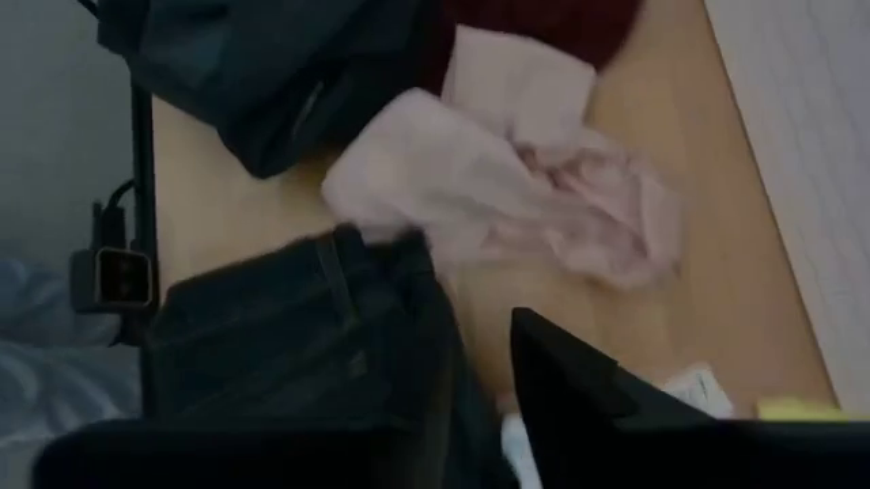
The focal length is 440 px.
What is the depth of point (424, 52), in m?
0.316
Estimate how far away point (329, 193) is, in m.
0.332
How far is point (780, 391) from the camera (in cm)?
26.1
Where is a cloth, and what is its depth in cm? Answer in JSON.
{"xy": [503, 201], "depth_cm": 31.4}
